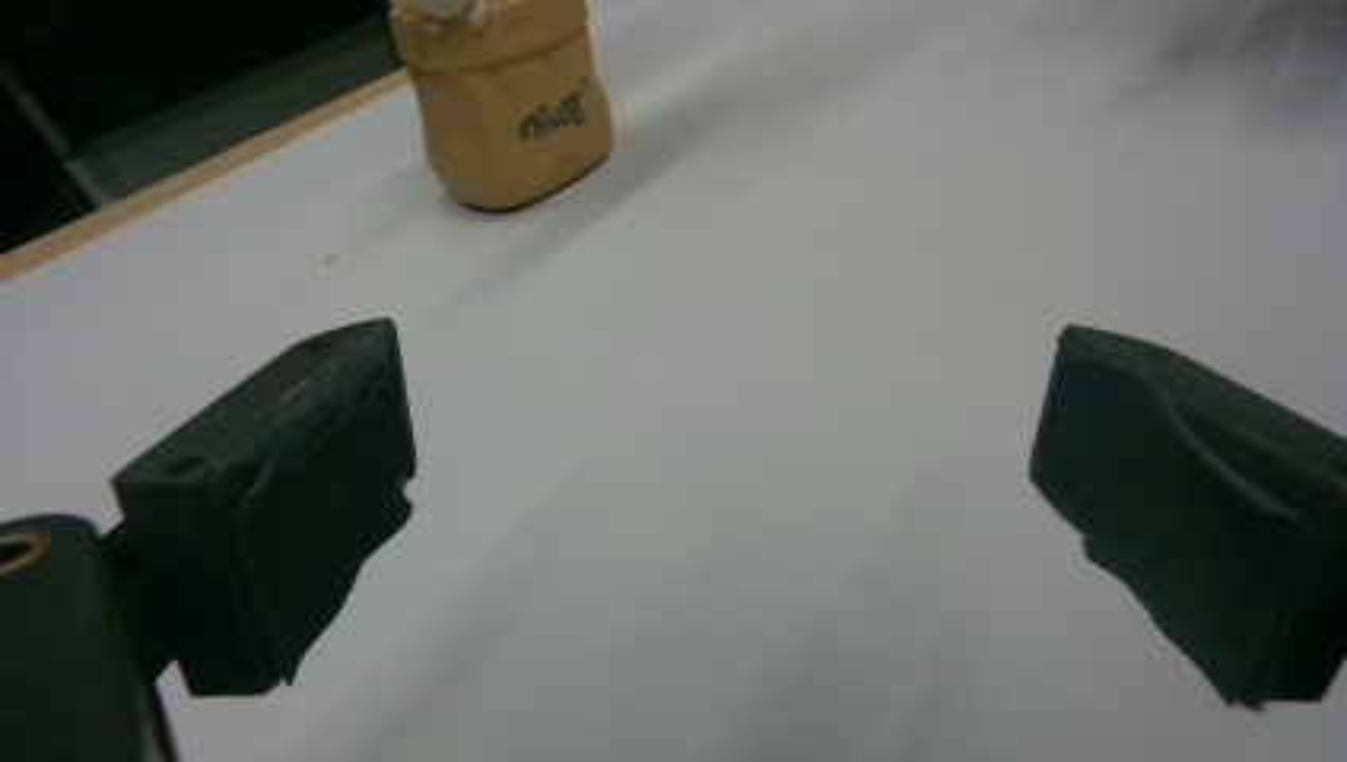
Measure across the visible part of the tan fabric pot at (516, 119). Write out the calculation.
Actual size ≈ 7.3 cm
Edge pixels: (423, 116), (593, 76)
Apparent size = √((593 - 423)² + (116 - 76)²) = 175 px
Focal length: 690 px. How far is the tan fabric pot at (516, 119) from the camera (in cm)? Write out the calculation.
Distance = focal length × actual size / apparent size = 690 × 7.3 / 175 = 28.8 cm
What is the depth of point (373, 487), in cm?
8.7
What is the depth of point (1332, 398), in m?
0.171
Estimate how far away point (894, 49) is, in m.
0.371
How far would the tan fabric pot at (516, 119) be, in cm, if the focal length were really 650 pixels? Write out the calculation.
Distance = focal length × actual size / apparent size = 650 × 7.3 / 175 = 27.1 cm
